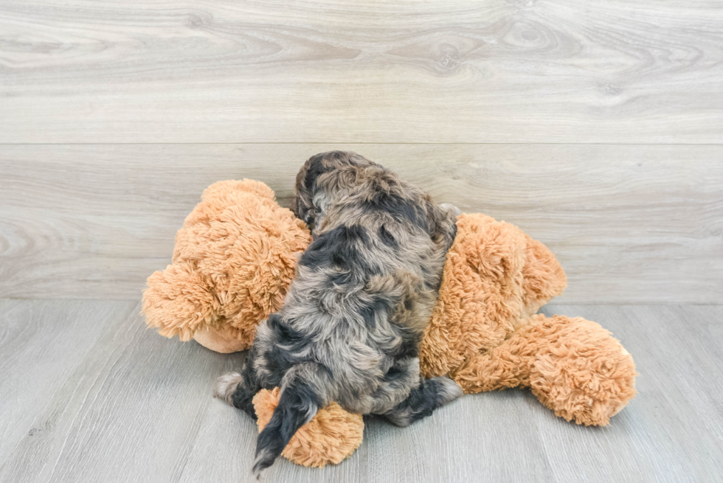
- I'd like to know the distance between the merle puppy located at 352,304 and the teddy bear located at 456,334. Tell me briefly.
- About 12.5 cm, straight-line.
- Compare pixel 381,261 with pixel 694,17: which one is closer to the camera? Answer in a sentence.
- Pixel 381,261 is nearer the lens.
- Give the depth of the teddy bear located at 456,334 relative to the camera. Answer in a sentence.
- The depth is 55.1 cm.
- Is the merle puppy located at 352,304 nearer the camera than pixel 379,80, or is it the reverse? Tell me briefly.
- Looks like the merle puppy located at 352,304.
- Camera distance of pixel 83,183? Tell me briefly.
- Close to 65.8 cm.
